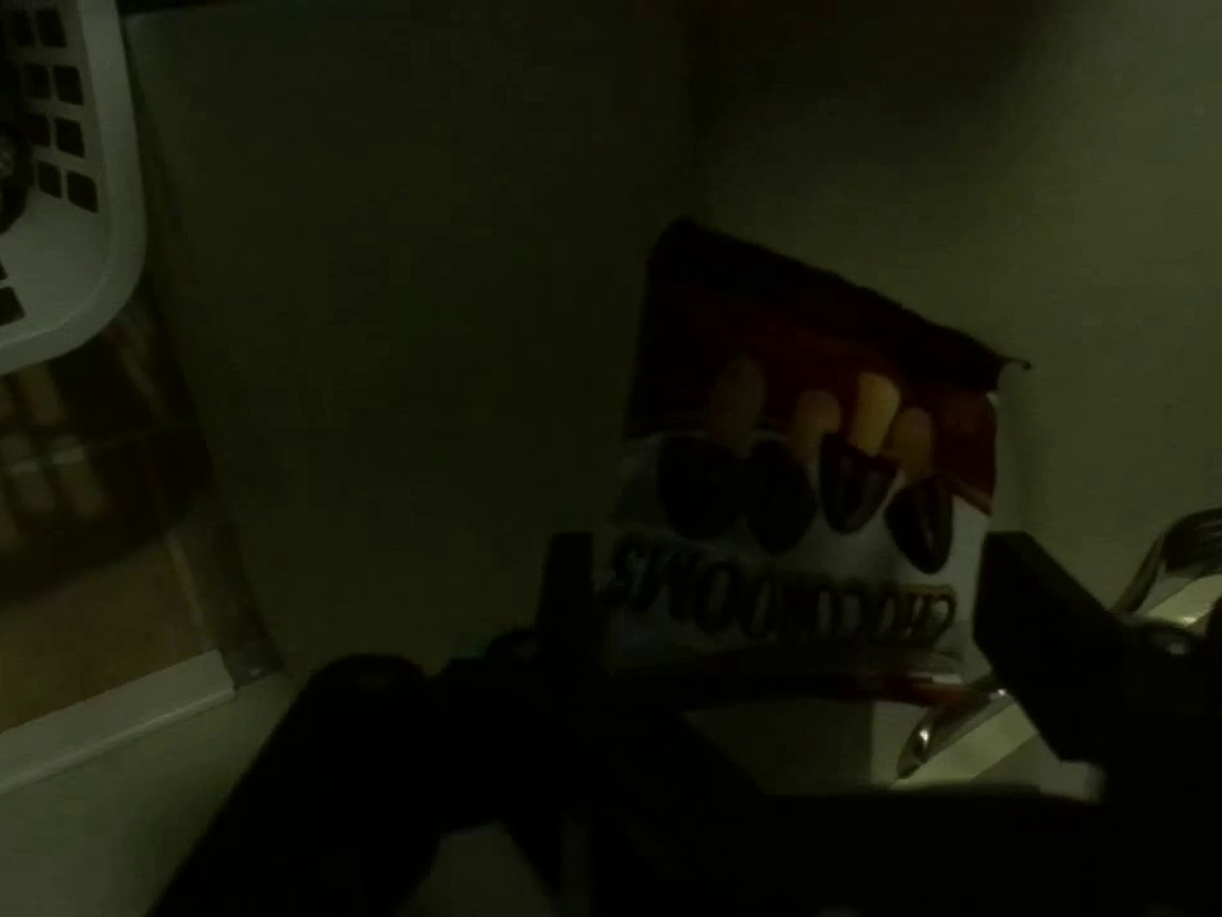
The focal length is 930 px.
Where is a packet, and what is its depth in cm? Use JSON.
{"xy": [797, 524], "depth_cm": 17.2}
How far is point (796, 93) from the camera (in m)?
0.17
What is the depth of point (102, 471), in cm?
87.6
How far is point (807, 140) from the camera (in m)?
0.17
